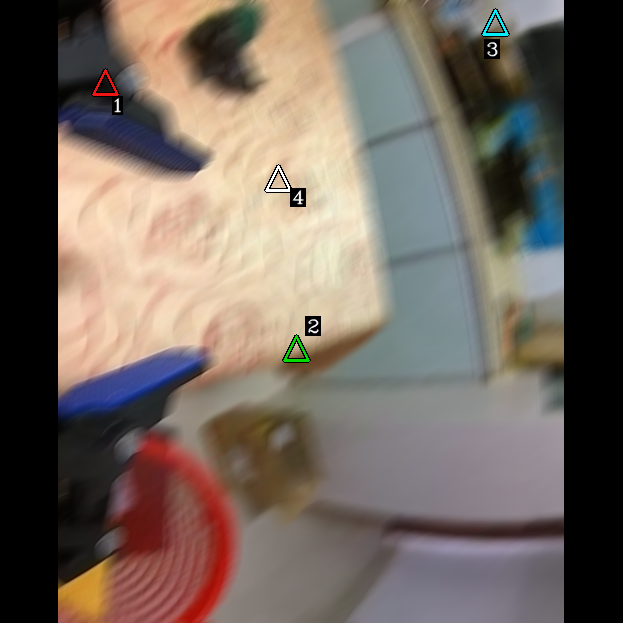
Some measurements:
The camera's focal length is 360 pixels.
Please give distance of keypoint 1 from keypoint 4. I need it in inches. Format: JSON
{"result_in": 11.3}

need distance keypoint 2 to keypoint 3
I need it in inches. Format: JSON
{"result_in": 65.2}

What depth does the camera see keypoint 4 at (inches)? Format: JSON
{"result_in": 13.1}

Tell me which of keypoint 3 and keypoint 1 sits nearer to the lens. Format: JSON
{"result": "keypoint 1"}

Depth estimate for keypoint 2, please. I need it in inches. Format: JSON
{"result_in": 13.0}

